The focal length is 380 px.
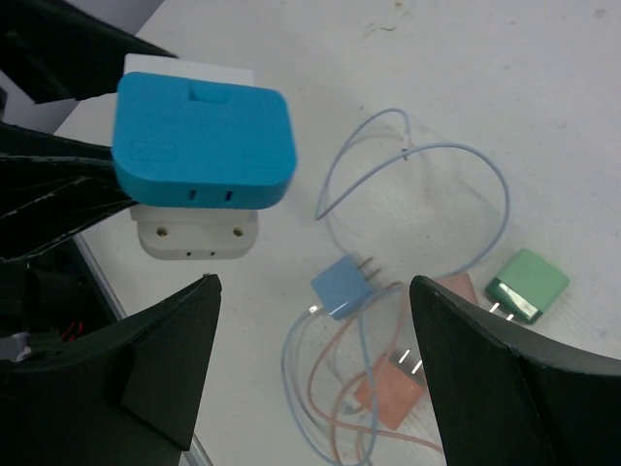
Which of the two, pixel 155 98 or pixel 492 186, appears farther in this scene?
pixel 492 186

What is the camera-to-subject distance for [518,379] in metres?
0.07

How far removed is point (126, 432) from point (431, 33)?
0.41m

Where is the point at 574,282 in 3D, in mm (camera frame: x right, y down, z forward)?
(197, 33, 290)

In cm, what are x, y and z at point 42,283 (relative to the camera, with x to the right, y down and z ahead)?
(-29.3, 4.8, 40.0)

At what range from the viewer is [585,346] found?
279 mm

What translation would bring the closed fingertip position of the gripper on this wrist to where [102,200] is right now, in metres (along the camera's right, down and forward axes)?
(-0.087, -0.034, 0.006)

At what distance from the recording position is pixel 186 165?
0.13 meters

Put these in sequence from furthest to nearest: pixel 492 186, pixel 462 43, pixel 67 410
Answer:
pixel 462 43 > pixel 492 186 > pixel 67 410

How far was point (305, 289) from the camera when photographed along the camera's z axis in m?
0.37

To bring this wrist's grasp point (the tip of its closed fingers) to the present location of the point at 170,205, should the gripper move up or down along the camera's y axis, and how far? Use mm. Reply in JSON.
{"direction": "up", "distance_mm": 30}

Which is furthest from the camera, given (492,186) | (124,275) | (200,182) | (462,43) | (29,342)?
(124,275)

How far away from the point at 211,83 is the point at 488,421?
144 mm

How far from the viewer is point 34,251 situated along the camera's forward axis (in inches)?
6.15

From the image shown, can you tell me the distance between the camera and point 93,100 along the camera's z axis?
1.770ft

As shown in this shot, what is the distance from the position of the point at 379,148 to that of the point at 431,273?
13.0cm

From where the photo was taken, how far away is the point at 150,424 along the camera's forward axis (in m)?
0.09

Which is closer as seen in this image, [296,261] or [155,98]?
[155,98]

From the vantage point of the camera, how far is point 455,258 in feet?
1.06

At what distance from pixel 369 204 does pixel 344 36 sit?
19.4 centimetres

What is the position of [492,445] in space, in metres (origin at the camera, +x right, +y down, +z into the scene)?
(0.037, 0.044, 0.080)

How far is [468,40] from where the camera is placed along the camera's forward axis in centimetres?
36.0

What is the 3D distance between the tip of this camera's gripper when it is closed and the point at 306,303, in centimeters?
21.9

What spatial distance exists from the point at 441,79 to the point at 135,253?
1.268 feet

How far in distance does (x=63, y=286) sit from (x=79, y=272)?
0.164ft

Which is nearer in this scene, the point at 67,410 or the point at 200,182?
the point at 67,410

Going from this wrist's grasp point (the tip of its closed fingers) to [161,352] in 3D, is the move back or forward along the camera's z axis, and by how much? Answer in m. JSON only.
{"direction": "back", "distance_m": 0.054}
